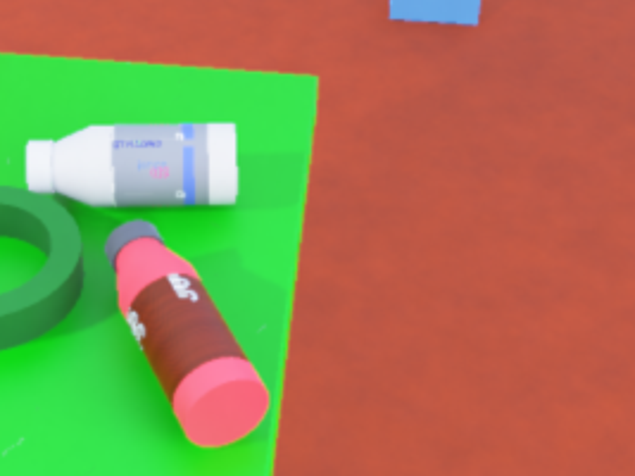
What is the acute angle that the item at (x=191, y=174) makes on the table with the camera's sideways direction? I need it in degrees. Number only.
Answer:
5
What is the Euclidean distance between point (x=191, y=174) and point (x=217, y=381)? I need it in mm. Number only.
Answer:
166
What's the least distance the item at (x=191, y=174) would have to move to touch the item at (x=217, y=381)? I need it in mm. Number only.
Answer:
37
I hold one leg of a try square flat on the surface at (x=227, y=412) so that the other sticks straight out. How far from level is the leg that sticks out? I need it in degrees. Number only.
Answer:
0
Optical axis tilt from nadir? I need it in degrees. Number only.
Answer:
49
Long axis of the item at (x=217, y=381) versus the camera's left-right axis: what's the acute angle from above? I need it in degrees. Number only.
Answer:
64
